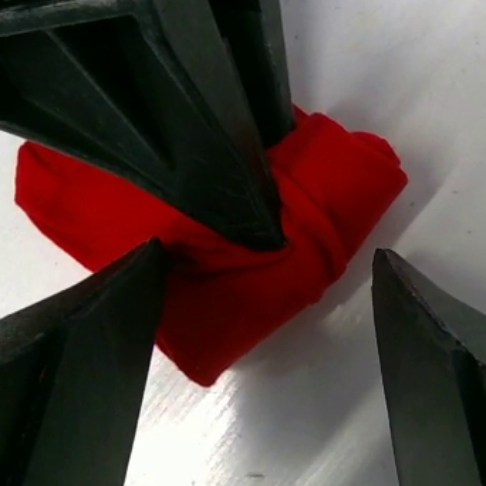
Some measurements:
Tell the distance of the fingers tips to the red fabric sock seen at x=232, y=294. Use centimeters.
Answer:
Close to 1.4 centimeters.
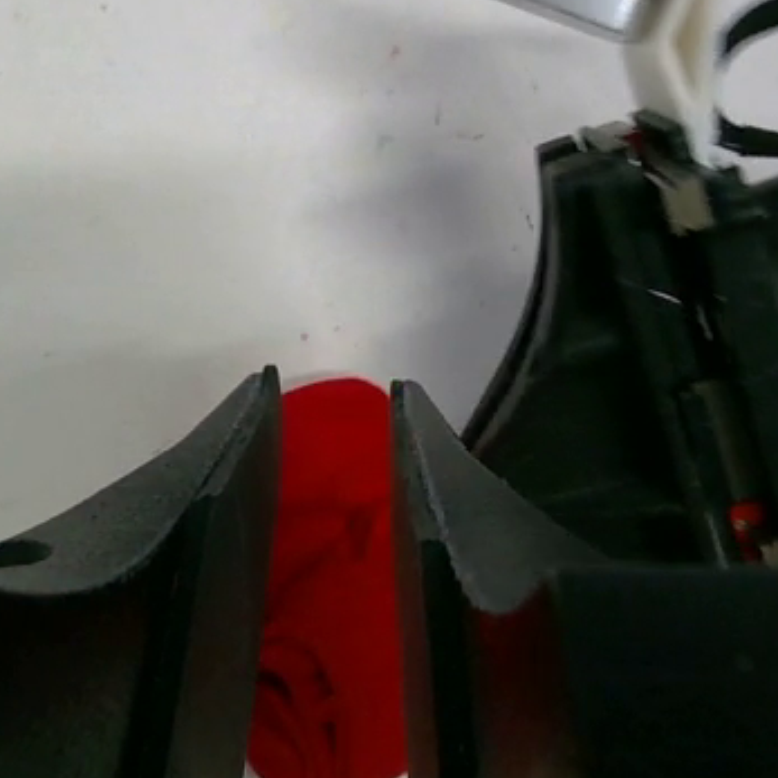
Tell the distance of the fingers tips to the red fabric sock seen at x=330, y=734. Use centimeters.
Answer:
Close to 9.2 centimeters.
